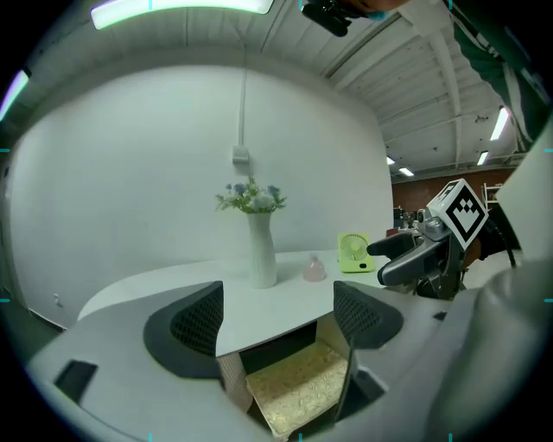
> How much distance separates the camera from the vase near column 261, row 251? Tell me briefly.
Roughly 0.372 m.
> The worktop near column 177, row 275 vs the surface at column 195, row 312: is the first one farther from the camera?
Yep
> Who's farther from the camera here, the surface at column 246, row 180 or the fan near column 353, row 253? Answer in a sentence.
The surface at column 246, row 180, it's more distant.
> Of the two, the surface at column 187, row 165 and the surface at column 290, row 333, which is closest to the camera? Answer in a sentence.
I'd say the surface at column 290, row 333.
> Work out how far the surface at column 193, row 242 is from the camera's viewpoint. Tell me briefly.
Somewhere near 0.602 m.
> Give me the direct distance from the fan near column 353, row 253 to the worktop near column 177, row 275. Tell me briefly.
Around 0.709 m.
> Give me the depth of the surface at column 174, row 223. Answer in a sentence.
The surface at column 174, row 223 sits about 0.564 m away.
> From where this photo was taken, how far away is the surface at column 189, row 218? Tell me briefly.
0.597 m, roughly.
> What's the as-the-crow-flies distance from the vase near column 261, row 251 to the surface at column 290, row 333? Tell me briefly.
About 0.221 m apart.
